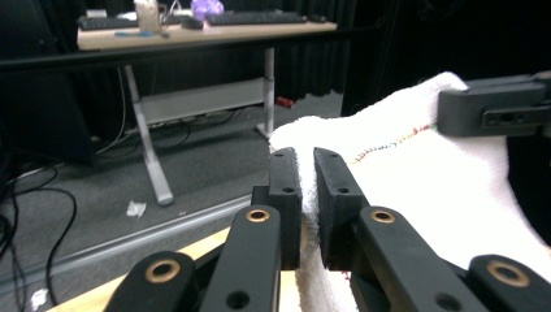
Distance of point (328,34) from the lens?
113.3 cm
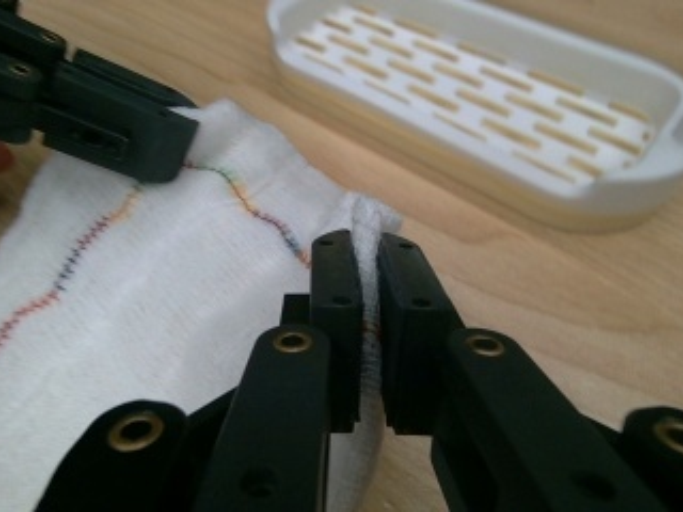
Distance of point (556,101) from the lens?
17.3 cm
